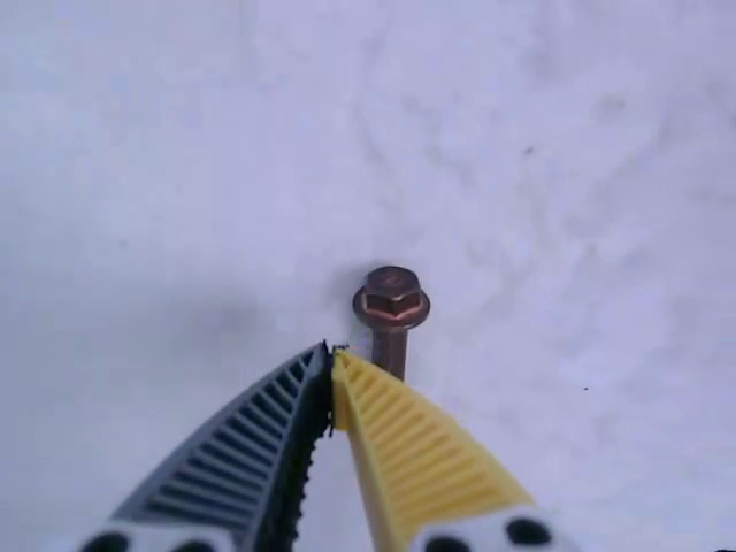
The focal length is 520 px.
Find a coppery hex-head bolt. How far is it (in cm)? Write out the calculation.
Location: (392, 304)
Edges: (353, 304), (412, 327)
Apparent size = sqrt((412 - 353)^2 + (327 - 304)^2) = 63 px
Actual size ≈ 1.7 cm
Distance from the camera = focal length * actual size / apparent size = 520 * 1.7 / 63 = 14.0 cm
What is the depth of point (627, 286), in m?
0.15
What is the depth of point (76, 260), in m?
0.14
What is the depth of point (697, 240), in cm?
14.8
